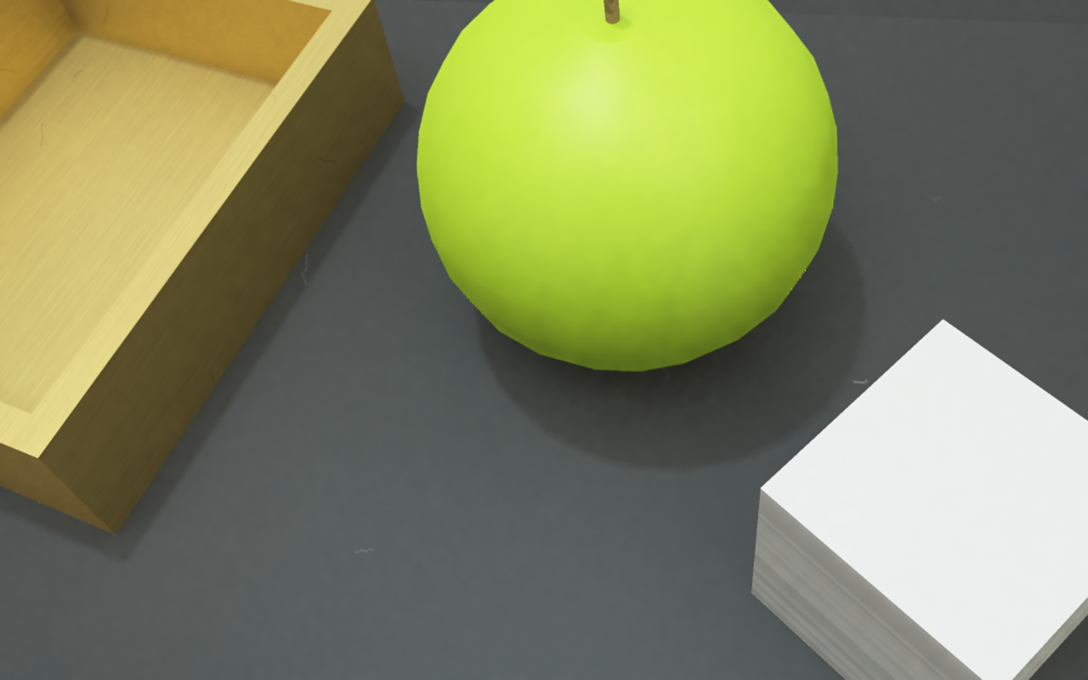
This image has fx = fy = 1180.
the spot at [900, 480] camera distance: 17.9cm
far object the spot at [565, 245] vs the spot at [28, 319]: the spot at [28, 319]
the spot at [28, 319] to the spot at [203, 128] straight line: 6.4cm
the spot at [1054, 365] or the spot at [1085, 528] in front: the spot at [1085, 528]
